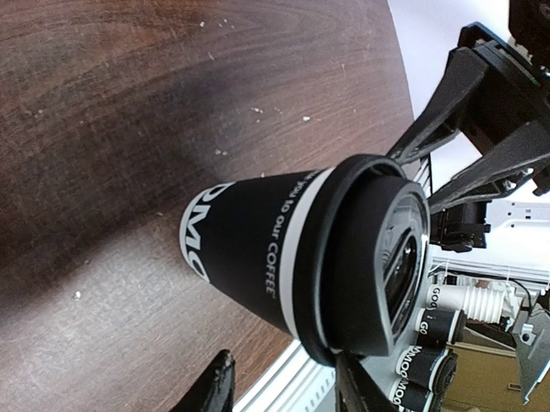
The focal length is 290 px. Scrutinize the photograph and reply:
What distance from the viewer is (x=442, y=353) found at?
1.730 feet

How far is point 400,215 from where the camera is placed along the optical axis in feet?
0.333

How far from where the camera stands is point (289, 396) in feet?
0.849

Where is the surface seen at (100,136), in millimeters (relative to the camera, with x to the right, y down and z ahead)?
(-93, -40, 125)

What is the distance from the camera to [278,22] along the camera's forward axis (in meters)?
0.215

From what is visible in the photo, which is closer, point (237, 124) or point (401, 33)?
point (237, 124)

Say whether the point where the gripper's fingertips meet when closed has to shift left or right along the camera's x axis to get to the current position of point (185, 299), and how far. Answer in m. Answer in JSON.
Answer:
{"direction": "left", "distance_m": 0.063}

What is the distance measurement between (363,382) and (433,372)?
0.574m

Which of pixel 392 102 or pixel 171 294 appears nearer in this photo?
pixel 171 294

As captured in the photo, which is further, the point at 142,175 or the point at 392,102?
the point at 392,102

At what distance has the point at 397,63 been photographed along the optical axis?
443 mm

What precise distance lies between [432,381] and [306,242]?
1.942 ft

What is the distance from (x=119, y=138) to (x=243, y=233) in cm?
8.7

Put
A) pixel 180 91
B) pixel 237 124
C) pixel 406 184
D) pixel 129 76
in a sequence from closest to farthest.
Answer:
pixel 406 184
pixel 129 76
pixel 180 91
pixel 237 124

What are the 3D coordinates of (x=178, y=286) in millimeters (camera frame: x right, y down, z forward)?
(-64, 44, 166)

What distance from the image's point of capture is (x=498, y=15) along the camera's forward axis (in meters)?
0.343

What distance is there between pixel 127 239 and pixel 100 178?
0.036m

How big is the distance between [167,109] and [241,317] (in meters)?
0.154

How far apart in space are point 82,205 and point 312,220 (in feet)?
0.371

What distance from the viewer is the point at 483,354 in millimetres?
2145

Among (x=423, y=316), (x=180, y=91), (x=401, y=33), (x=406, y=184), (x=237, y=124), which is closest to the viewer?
(x=406, y=184)

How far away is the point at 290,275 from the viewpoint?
9.3cm

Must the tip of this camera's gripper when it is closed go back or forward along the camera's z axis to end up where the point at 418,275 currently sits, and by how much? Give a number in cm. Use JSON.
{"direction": "forward", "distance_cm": 2.7}

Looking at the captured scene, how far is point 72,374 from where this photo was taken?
0.112 metres

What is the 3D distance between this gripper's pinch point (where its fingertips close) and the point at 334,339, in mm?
19

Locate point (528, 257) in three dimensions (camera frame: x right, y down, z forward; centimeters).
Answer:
(59.9, 10.4, 52.3)

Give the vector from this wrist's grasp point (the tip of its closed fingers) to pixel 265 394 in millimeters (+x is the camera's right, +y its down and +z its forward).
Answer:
(-17, 114, 141)
